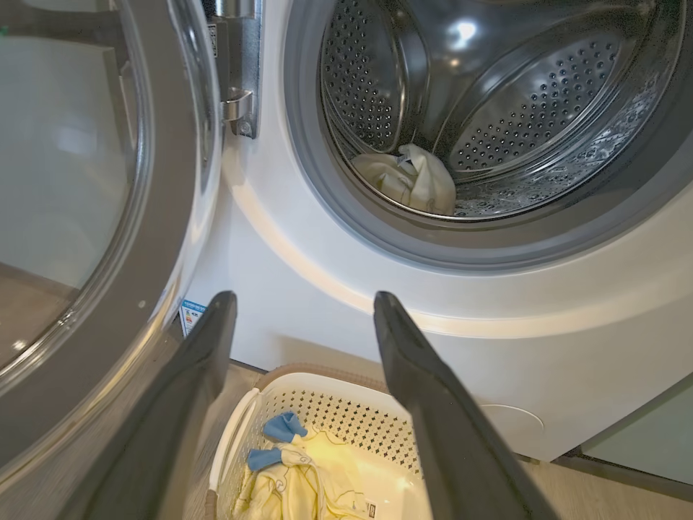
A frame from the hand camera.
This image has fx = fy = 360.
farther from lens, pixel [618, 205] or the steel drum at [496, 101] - The steel drum at [496, 101]
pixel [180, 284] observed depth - 7.7 inches
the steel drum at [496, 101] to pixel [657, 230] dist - 13.1 inches
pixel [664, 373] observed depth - 15.2 inches
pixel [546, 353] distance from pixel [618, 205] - 6.9 inches
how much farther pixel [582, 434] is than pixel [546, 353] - 3.2 inches
